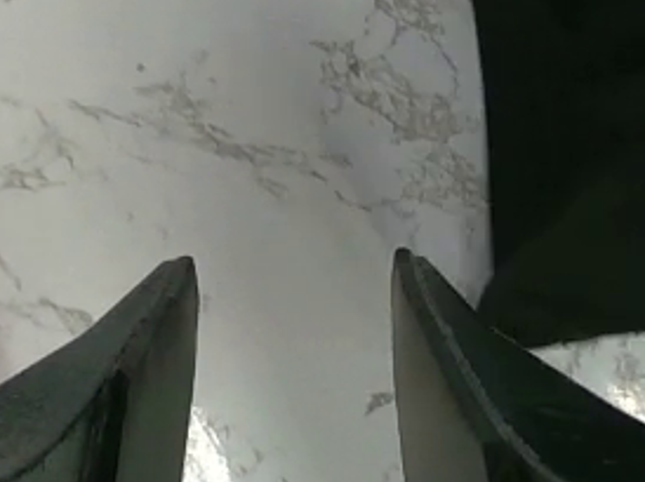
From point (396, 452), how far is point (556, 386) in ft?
0.963

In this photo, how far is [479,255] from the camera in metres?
0.387

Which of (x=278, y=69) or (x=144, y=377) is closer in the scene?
(x=144, y=377)

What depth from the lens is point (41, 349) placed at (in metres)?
0.375

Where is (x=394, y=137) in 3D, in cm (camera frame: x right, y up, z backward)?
(3.0, 4.4, -38.7)

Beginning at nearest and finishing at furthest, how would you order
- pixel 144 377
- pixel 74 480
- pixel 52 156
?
1. pixel 74 480
2. pixel 144 377
3. pixel 52 156

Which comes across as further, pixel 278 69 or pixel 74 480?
pixel 278 69

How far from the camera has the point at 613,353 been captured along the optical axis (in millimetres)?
389

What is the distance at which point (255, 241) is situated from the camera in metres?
0.382

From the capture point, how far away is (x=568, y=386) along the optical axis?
97 mm

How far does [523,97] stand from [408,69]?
0.050 m

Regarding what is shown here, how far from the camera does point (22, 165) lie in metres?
0.377

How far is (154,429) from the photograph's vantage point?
108 mm

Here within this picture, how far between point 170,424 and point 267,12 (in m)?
0.291

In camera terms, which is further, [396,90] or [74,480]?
[396,90]

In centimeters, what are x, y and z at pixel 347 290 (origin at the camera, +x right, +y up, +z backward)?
(1.0, -2.0, -38.3)

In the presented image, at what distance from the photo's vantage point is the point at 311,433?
1.247ft

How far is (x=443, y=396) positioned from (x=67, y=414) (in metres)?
0.039

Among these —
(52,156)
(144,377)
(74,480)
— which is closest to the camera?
(74,480)

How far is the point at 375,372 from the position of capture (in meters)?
0.383

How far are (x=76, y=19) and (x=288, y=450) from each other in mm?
199

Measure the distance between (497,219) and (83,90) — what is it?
0.594 ft

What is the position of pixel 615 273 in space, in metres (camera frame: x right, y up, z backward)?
(0.115, -0.012, -0.368)
